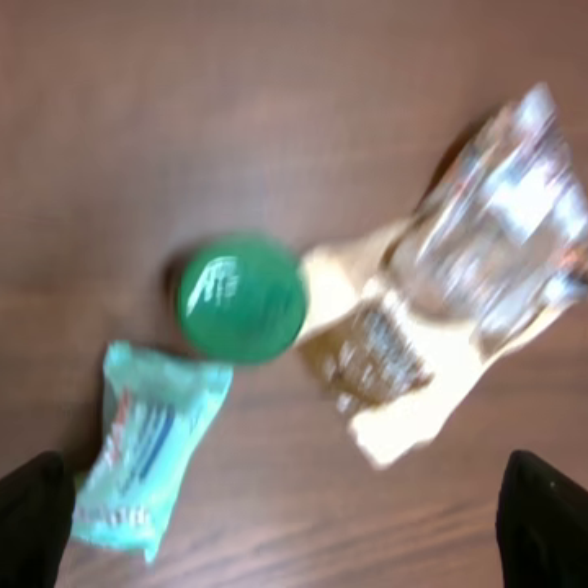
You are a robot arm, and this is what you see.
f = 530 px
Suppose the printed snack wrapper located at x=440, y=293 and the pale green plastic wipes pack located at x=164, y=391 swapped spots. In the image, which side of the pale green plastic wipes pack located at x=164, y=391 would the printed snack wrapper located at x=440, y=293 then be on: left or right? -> left
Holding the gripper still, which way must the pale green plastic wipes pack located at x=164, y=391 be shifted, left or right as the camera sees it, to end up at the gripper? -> right
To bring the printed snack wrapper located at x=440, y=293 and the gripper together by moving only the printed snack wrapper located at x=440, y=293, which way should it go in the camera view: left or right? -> left
